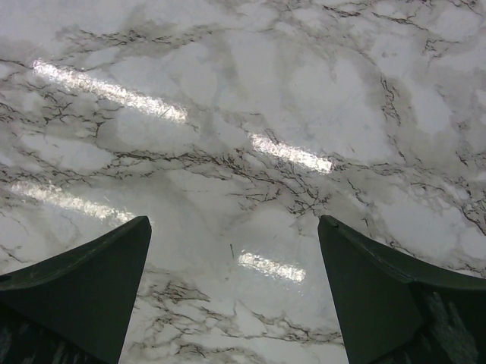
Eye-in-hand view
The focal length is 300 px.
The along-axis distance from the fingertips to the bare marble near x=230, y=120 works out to 11.6 cm.
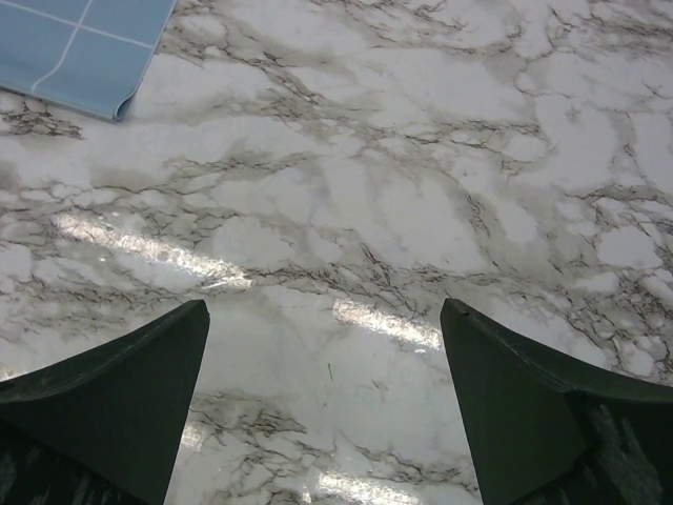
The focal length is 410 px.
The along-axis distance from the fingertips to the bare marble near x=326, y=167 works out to 20.9 cm.
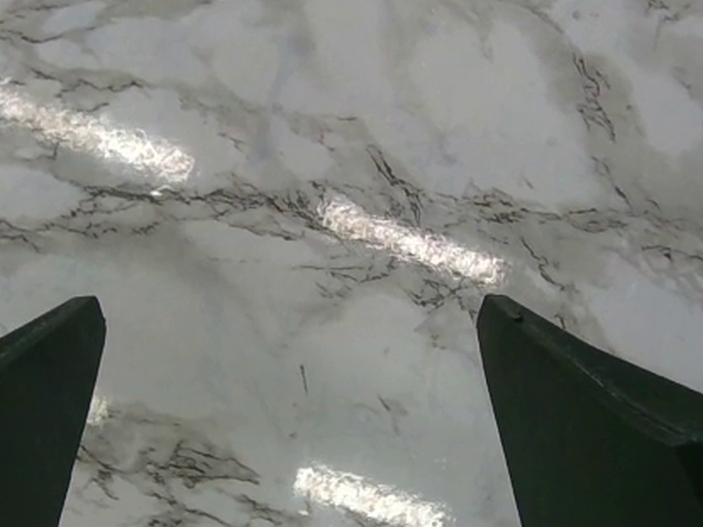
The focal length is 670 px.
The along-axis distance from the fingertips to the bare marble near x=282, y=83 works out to 15.9 cm.
